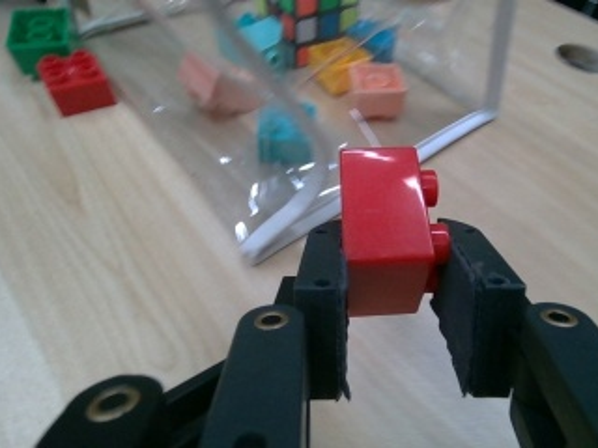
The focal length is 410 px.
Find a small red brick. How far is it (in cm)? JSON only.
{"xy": [77, 81], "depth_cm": 23.6}
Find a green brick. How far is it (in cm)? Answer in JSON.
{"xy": [40, 34], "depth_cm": 25.6}
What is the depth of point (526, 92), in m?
0.32
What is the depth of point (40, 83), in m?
0.26
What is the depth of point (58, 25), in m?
0.27
